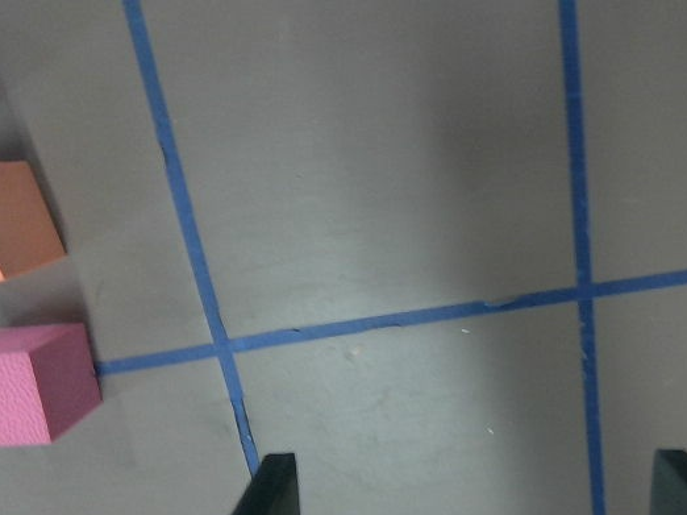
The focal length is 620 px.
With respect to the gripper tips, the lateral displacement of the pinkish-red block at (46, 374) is 243 millimeters left.
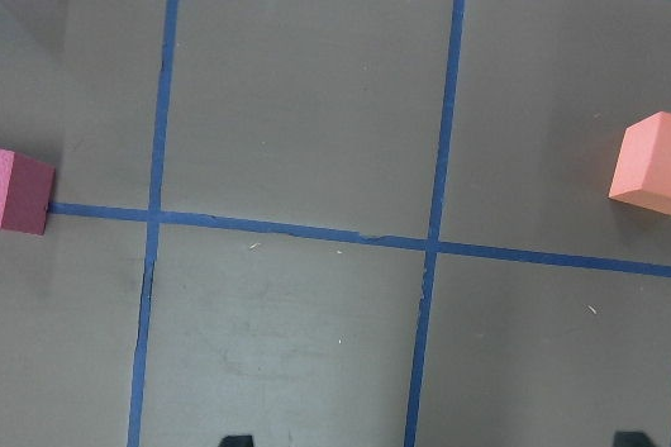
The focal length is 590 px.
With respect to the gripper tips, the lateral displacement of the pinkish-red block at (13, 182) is 305 millimeters left.
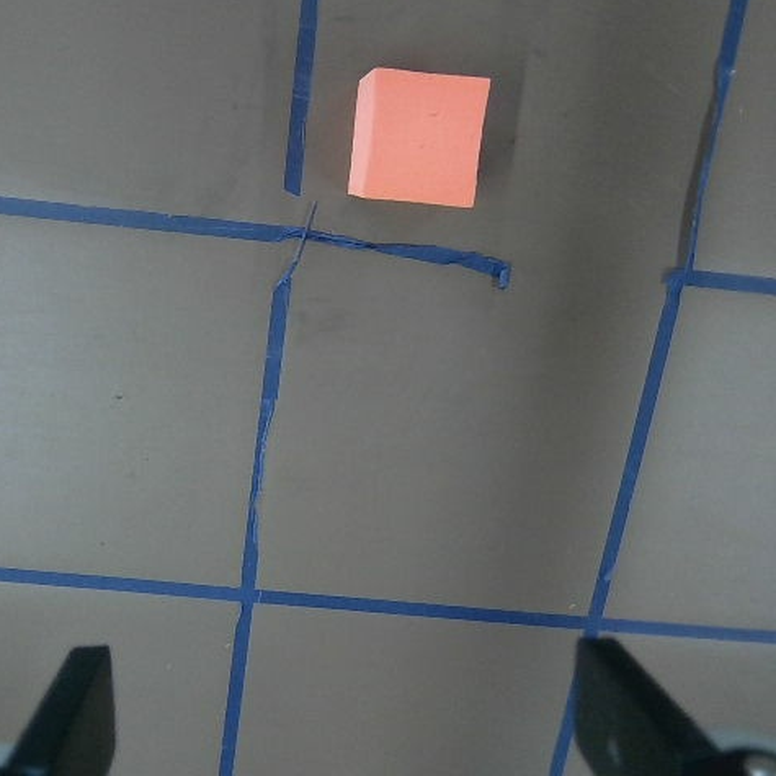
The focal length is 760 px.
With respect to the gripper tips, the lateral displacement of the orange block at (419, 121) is 53 millimeters right.
